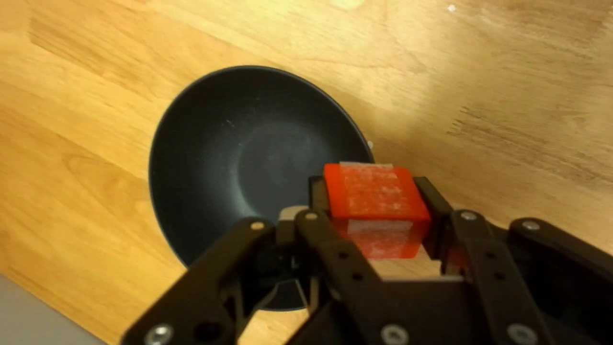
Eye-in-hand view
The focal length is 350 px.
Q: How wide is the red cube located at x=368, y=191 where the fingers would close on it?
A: About 0.041 m.
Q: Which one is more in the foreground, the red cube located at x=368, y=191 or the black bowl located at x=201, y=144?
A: That's the red cube.
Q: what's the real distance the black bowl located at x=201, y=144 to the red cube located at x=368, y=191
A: Roughly 0.181 m.
